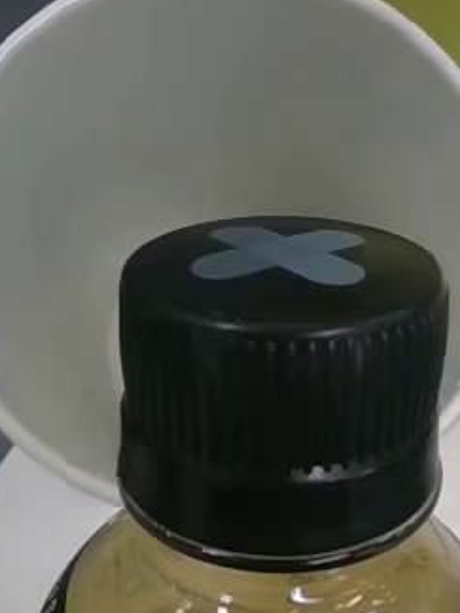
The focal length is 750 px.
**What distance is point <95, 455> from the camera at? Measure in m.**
0.262 m

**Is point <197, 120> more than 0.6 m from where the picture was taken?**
no

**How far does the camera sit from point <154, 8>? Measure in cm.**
30.3 cm

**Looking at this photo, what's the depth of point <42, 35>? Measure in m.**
0.286 m

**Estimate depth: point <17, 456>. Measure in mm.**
464 mm

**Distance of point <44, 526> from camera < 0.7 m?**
yes

